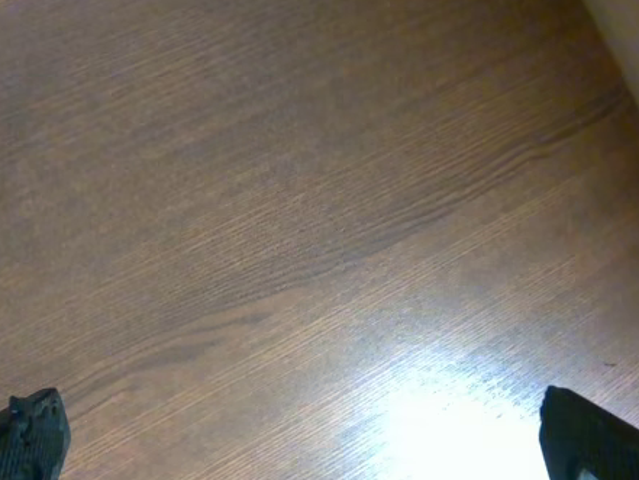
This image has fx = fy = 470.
Estimate the camera's range to the point at x=152, y=86. I need it in millimetres.
327
Estimate depth: the point at x=202, y=202. I need it in millimetres.
326
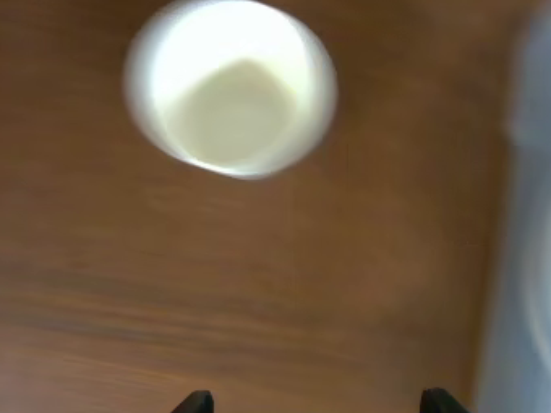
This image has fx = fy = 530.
Estimate the camera's range to the point at x=167, y=313. I need it in millimetres.
304
Estimate depth: the point at x=226, y=347. I need it in millimetres.
303
